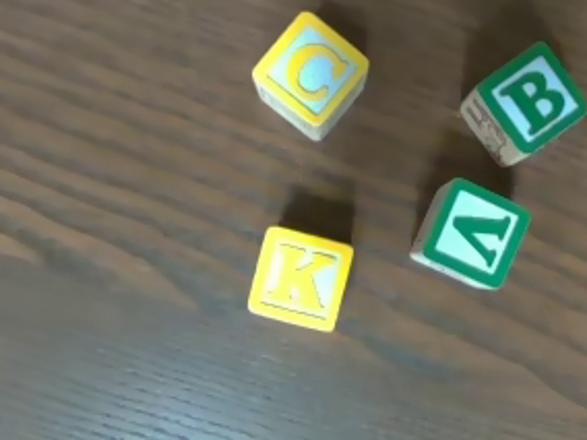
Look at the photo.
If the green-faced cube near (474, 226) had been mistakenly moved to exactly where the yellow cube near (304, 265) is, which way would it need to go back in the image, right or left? right
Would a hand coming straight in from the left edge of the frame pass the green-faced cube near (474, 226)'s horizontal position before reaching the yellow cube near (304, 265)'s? no
